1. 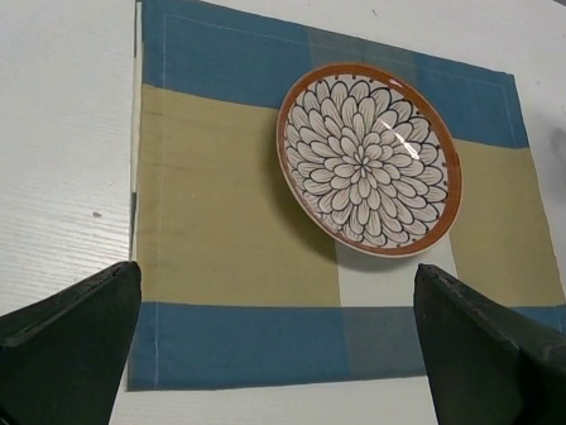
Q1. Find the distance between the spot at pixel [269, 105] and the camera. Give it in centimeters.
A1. 49.3

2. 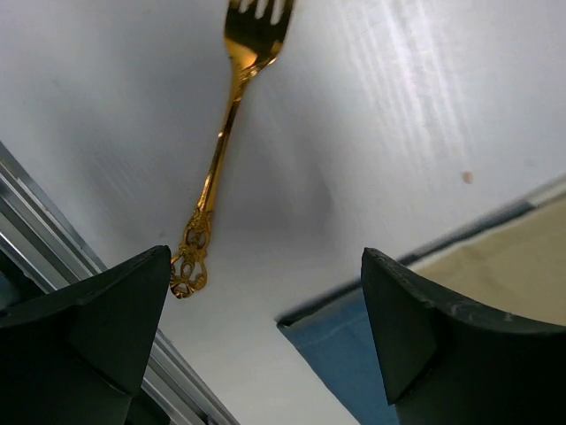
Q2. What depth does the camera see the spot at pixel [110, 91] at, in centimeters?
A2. 16.7

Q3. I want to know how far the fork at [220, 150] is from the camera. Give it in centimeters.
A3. 17.5

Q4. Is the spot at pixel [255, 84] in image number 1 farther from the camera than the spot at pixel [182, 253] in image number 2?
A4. Yes

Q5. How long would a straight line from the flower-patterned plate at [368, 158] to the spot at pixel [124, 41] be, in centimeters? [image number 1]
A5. 26.0

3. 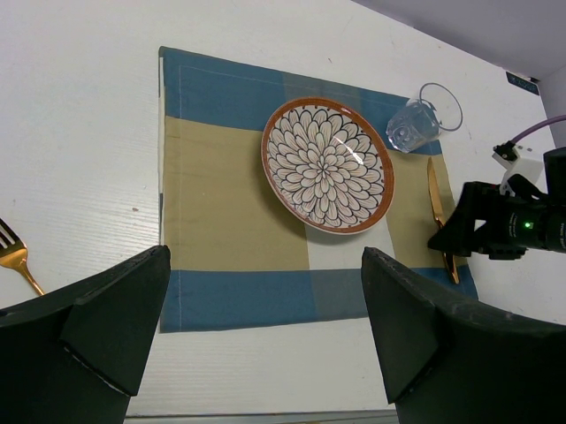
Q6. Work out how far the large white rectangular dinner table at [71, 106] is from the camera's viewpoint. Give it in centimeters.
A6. 40.0

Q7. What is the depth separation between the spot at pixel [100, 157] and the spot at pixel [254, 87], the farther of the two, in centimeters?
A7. 11.2

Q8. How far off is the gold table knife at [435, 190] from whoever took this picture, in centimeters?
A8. 58.0

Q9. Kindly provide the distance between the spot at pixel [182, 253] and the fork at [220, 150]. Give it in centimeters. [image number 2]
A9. 6.8

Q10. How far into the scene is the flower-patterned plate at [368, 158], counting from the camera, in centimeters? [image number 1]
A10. 51.0

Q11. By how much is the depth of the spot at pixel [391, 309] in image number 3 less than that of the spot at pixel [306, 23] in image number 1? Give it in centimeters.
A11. 44.2

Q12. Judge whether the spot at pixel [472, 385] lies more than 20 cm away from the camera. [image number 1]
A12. No

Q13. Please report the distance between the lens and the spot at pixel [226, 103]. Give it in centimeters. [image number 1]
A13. 47.7

